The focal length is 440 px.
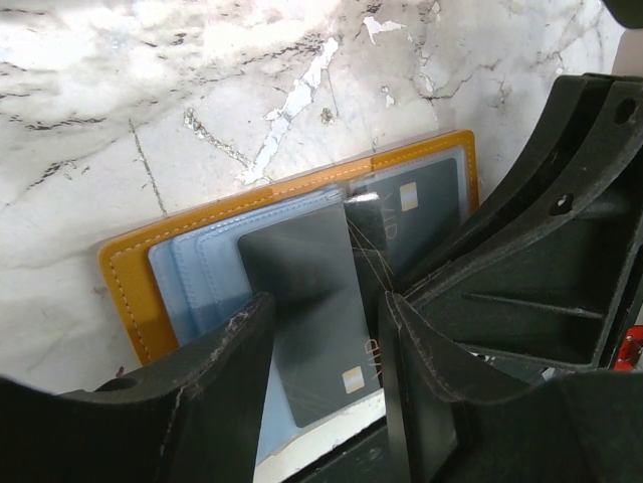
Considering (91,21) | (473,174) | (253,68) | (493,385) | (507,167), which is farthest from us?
(507,167)

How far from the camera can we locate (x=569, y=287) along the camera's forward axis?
0.513 ft

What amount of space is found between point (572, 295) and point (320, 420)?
11.0 centimetres

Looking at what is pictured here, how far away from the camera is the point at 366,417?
209mm

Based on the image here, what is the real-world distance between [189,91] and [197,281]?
2.25 inches

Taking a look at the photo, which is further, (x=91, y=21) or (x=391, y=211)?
(x=391, y=211)

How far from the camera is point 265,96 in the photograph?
145mm

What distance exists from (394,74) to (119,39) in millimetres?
99

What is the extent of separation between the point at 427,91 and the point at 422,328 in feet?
0.385

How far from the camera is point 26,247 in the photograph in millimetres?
119

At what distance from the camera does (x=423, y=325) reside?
0.107m

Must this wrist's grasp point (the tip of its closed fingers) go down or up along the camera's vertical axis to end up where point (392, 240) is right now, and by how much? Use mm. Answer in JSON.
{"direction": "up", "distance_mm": 21}

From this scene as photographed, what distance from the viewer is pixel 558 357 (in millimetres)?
158

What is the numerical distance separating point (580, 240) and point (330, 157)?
0.312ft

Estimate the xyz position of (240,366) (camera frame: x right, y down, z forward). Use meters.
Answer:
(-0.019, 0.030, 0.105)

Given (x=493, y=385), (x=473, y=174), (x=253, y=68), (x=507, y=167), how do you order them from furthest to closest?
(x=507, y=167) > (x=473, y=174) > (x=253, y=68) > (x=493, y=385)

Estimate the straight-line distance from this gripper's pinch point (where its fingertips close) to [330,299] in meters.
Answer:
0.016

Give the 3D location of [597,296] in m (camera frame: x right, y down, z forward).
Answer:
(0.099, 0.020, 0.149)

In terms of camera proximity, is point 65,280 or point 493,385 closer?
point 493,385

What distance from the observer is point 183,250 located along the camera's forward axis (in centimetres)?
13.2

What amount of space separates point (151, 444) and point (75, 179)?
89 mm

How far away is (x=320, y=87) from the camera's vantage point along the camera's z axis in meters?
0.156

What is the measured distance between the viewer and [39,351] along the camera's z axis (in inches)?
4.96

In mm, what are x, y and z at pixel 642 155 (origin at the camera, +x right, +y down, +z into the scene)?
(100, -27, 128)

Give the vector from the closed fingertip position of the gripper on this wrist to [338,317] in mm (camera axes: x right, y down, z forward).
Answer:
(4, 9, 19)

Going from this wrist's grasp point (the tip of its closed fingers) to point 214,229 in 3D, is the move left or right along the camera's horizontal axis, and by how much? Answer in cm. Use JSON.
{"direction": "left", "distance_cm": 3.5}

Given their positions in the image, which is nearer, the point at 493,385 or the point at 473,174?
the point at 493,385
